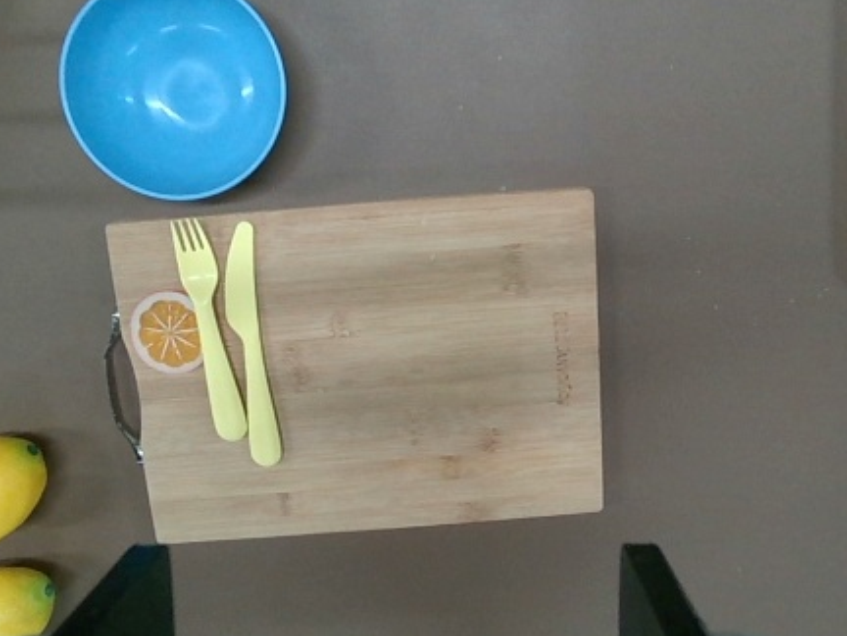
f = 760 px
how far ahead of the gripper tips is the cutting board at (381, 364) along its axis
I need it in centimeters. 36.3 cm or so.
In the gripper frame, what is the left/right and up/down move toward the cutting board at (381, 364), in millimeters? It's 35 mm left and 33 mm down.
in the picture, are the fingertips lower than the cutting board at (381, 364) Yes.
